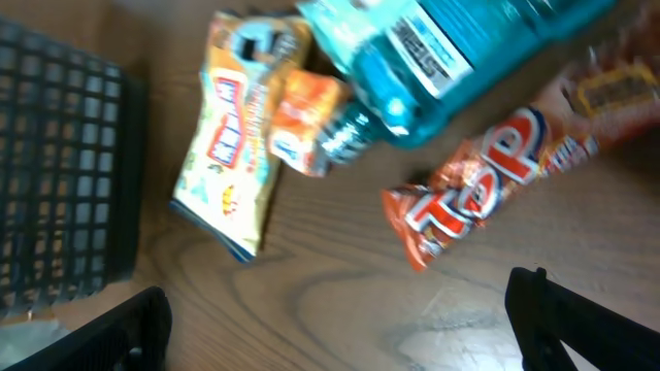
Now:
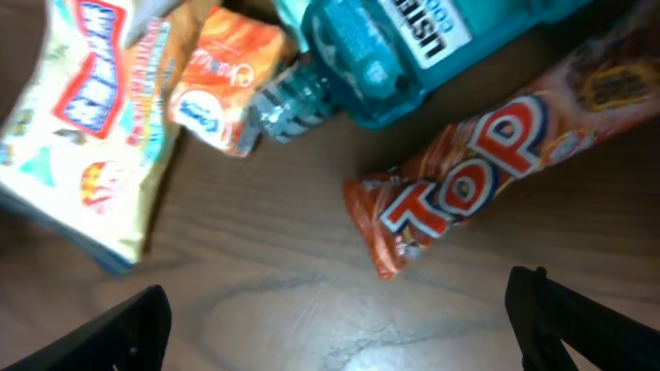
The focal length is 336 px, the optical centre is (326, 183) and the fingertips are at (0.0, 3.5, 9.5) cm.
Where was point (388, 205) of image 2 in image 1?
[410, 209]
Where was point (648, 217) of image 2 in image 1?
out of view
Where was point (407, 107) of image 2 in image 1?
[425, 130]
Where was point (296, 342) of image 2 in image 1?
[361, 323]
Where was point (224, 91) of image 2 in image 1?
[298, 129]
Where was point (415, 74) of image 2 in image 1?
[429, 104]
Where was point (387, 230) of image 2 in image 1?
[412, 230]
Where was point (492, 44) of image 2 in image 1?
[501, 69]
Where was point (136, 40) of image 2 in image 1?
[247, 101]
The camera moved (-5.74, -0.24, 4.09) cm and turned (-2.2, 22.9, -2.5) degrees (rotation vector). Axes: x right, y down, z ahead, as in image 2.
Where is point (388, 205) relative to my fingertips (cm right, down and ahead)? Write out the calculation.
In image 1: (410, 209)
Lens distortion: small
Without the rotation = (410, 209) rotated by (2.2, -22.9, 2.5) degrees = (273, 196)
Disparity in x = 273 - 388 = -115 px
Pixels from centre = 273 - 326 = -53 px
Depth = (focal length * move right - pixels from centre * move ahead) / disparity = (336 * (-5.74) - (-53) * 4.09) / (-115) = (-1928.64 - (-216.77)) / (-115) = -1711.87 / (-115) = 14.9 cm
Right of the camera = (x - centre x) * depth / focal length = (388 - 326) * 14.9 / 336 = 2.7 cm
Down from the camera = (y - centre y) * depth / focal length = (205 - 183) * 14.9 / 336 = 1.0 cm
From the fingertips = (right, down, depth) - fingertips = (2.7, 1.0, 14.9) - (0.0, 3.5, 9.5) = (2.7, -2.5, 5.4) cm
Between the fingers? no
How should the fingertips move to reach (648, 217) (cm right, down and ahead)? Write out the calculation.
In image 1: out of view, so can't triangulate
Estimated depth ~ 14.5 cm
Right of the camera = (x - centre x) * depth / focal length = (648 - 326) * 14.5 / 336 = 13.9 cm
Down from the camera = (y - centre y) * depth / focal length = (217 - 183) * 14.5 / 336 = 1.5 cm
From the fingertips = (right, down, depth) - fingertips = (13.9, 1.5, 14.5) - (0.0, 3.5, 9.5) = (13.9, -2.0, 5.0) cm
Between the fingers? no
